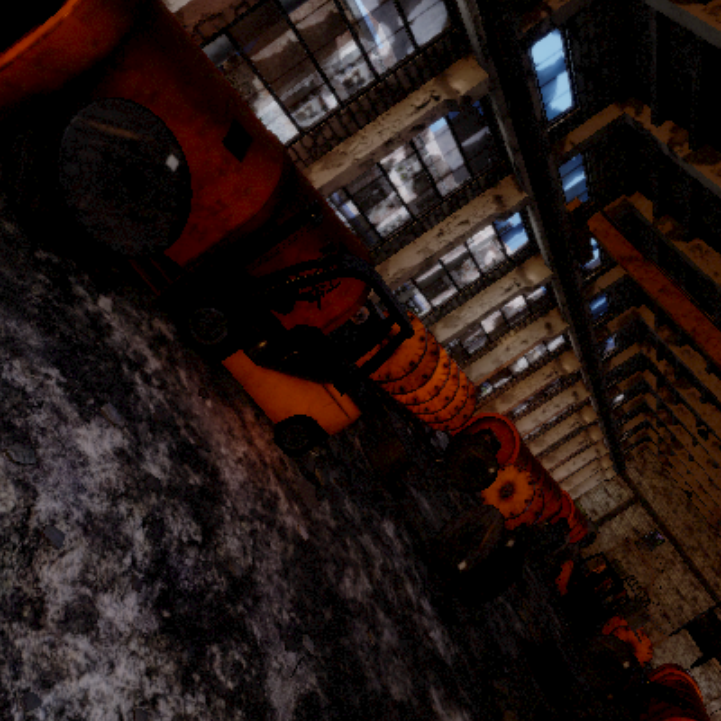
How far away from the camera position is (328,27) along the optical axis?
3283cm

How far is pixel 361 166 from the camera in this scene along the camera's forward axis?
505 inches

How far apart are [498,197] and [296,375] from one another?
10784 mm

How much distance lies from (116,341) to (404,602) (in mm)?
5396

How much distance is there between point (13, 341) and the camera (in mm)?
4778

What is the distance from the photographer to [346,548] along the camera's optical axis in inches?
309

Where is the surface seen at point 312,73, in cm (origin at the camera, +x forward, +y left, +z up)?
(3059, 253, 1572)

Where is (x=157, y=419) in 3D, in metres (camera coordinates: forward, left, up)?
(5.81, 1.90, -0.53)

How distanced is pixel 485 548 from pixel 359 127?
933 cm

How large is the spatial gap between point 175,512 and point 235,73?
118 feet

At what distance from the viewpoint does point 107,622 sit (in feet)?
13.8

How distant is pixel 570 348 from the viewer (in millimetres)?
27209

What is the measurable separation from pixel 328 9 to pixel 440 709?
3659 centimetres

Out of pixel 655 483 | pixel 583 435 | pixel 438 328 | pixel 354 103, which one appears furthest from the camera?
pixel 655 483

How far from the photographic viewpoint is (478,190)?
16077 mm

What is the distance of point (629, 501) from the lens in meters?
47.9

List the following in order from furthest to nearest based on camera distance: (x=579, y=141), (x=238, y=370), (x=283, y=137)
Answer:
(x=283, y=137), (x=579, y=141), (x=238, y=370)

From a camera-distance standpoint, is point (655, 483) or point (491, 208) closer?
point (491, 208)

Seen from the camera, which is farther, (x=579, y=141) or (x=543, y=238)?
(x=543, y=238)

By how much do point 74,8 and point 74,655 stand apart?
5.38 metres

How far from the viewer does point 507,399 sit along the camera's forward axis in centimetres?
2776

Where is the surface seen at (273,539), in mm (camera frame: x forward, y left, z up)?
(6336, 871, -1839)
